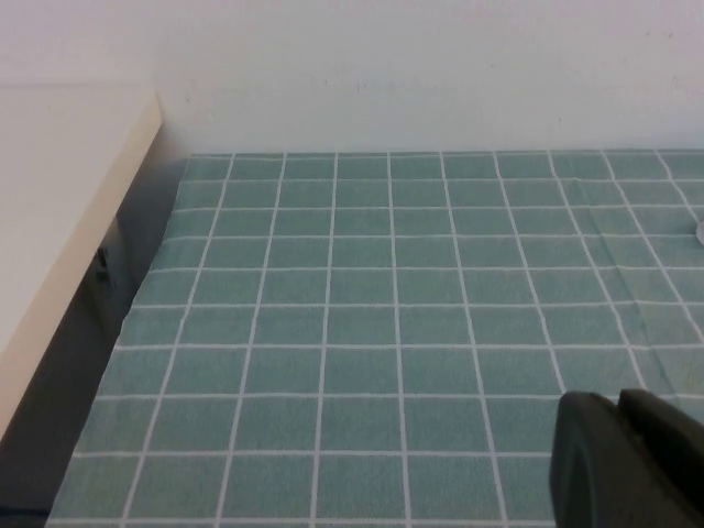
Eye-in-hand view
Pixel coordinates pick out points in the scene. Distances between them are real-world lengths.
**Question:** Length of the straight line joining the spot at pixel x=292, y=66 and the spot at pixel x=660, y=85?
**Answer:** roughly 315 mm

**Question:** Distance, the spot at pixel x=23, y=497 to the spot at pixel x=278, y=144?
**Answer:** roughly 350 mm

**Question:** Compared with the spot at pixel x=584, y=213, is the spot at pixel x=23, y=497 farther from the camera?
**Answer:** no

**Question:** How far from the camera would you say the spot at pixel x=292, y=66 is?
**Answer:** roughly 568 mm

